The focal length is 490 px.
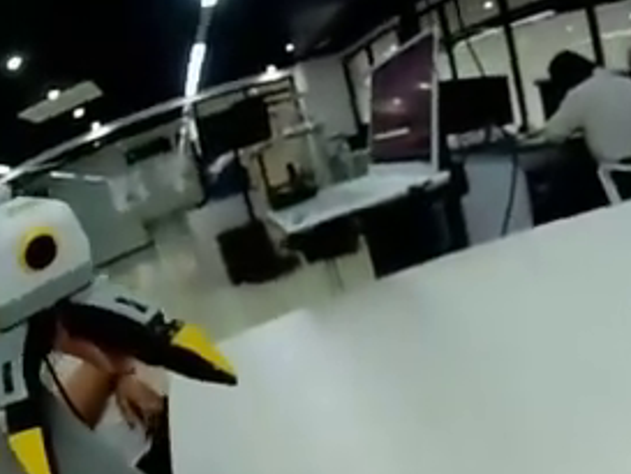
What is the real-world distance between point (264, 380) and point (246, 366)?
0.05 meters

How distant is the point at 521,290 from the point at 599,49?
124.58 inches

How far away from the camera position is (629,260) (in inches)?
20.08

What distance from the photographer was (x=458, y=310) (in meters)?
0.49

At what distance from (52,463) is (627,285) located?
1.743 feet

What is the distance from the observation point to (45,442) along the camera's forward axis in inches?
8.37

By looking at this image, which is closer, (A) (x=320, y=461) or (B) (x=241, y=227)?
(A) (x=320, y=461)

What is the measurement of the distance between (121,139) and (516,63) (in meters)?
3.85

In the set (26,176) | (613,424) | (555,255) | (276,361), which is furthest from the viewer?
(26,176)

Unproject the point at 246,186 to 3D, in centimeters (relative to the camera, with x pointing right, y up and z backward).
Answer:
(-52.2, 38.7, -363.2)

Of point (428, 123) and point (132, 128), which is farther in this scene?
point (132, 128)

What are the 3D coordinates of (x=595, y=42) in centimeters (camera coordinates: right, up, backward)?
(179.9, 146.8, -282.5)

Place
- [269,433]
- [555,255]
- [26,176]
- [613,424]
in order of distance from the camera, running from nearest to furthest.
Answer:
[613,424] → [269,433] → [555,255] → [26,176]

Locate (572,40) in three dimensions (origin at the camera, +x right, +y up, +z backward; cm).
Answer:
(172.3, 153.6, -302.0)

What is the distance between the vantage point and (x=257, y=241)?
3554 millimetres

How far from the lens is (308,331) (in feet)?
1.82

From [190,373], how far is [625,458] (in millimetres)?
271

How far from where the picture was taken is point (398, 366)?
1.361 ft

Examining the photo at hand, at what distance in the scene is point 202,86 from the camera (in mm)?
5081

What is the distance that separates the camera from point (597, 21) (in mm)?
2763

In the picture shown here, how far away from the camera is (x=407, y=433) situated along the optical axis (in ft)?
1.05

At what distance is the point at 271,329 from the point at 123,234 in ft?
14.87

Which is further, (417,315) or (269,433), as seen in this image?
(417,315)
